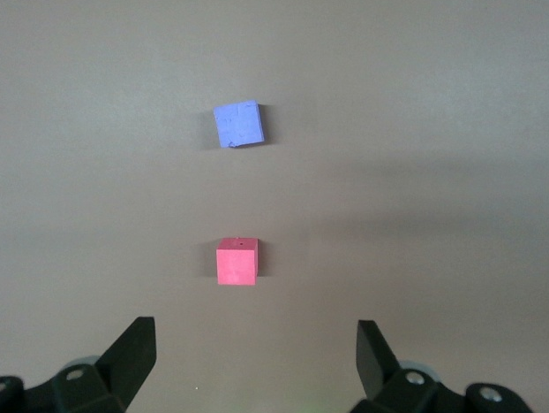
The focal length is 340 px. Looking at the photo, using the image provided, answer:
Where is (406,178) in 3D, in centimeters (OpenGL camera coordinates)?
(21.8, 4.7, -56.1)

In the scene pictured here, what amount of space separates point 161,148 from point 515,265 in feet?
2.099

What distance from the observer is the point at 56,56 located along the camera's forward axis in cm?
53.5

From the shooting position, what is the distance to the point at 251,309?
0.618 m

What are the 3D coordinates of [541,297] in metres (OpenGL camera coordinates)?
(0.477, -0.162, -0.599)

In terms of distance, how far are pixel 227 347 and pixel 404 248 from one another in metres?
0.371

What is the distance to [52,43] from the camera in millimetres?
532

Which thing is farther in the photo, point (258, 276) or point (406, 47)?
point (258, 276)

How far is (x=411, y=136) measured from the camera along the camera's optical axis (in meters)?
0.547

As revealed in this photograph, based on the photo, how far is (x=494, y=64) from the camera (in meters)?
0.521

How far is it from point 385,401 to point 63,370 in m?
0.096

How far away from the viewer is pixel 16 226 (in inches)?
23.46

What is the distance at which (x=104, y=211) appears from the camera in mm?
586

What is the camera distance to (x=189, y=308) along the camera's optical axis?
62.1 cm

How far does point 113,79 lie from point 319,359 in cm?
60.0

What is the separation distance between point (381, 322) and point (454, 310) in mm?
131

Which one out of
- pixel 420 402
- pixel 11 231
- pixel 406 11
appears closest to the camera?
pixel 420 402

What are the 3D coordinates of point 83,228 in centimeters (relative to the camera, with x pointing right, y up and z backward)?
(-33.2, -3.8, -59.4)

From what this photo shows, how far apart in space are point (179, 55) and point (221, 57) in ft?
0.212

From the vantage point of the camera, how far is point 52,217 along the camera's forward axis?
1.939ft

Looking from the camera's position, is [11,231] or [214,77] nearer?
[214,77]

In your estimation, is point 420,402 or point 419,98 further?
point 419,98

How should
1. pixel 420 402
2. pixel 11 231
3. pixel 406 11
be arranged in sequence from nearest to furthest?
pixel 420 402
pixel 406 11
pixel 11 231
